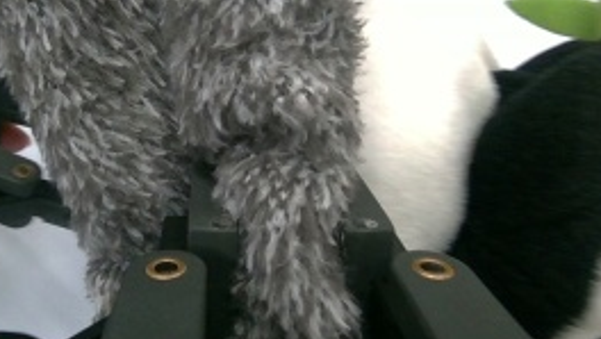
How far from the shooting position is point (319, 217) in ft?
0.260

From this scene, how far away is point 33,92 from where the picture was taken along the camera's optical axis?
0.275 feet

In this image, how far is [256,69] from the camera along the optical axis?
0.082m

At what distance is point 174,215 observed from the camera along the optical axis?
3.59 inches

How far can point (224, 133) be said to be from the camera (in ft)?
0.278

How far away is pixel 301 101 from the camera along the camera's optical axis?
80 millimetres

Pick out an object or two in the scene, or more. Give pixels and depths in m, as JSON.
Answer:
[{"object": "grey fluffy cloth", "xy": [203, 60], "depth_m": 0.085}]

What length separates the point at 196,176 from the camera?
3.51 inches

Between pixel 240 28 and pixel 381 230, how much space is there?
0.132 feet

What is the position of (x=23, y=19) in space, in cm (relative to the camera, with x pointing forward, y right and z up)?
(8.2, -4.9, 2.7)

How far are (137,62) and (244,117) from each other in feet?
0.081

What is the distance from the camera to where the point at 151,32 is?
0.292 ft

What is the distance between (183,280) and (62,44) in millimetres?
49

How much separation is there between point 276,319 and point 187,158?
35 millimetres

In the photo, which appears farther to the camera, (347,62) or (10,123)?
(10,123)

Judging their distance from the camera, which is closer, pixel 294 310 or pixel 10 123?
pixel 294 310

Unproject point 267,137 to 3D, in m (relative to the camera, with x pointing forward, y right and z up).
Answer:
(0.084, -0.006, 0.005)

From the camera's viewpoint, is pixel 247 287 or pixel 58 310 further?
pixel 58 310
